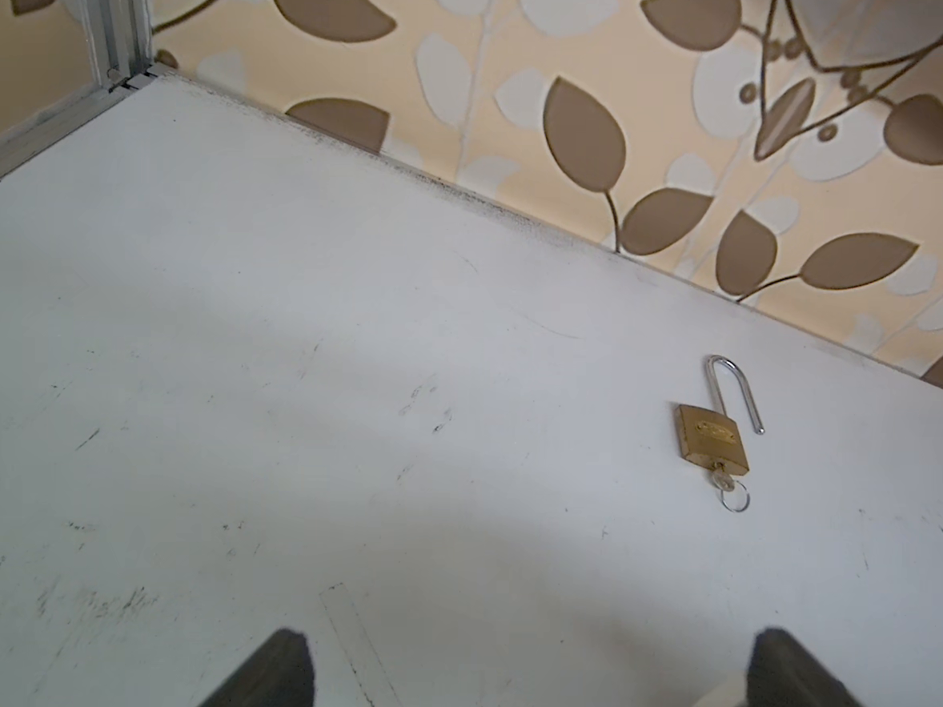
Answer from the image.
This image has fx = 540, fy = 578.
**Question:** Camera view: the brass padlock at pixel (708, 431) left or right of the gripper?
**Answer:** right

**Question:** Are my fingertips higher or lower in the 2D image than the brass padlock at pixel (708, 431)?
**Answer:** lower

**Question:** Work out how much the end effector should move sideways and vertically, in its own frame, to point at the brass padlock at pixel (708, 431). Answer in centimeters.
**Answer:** right by 14.4 cm and down by 15.3 cm

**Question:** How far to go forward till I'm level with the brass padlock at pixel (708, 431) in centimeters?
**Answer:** 29.4 cm

